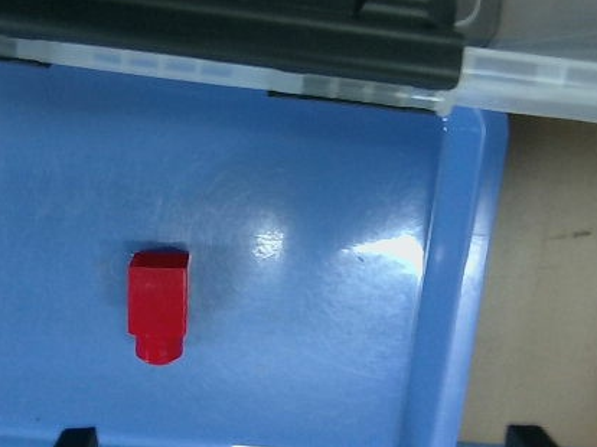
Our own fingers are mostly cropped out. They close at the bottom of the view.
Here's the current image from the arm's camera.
Which way should the end effector shift to line up with the red block seen at (157, 273), left or right? Reply in plain English.
The red block seen at (157, 273)? left.

What is the remaining forward travel for the fingers to reach the red block seen at (157, 273), in inches? Reply in plain English.
About 7.5 in, forward only.

